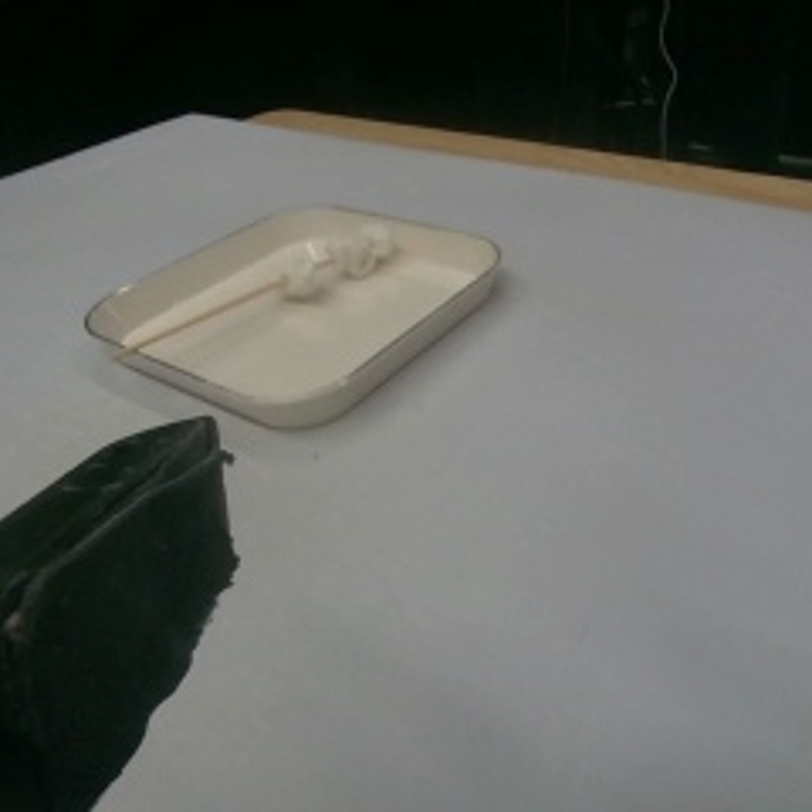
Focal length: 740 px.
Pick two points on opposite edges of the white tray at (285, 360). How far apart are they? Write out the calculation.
True size ≈ 15.4 cm
Edge pixels: (170, 382), (464, 235)
Apparent size = sqrt((464 - 170)^2 + (382 - 235)^2) = 329 px
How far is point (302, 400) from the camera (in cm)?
26.4
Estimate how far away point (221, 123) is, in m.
0.64
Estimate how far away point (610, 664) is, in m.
0.19
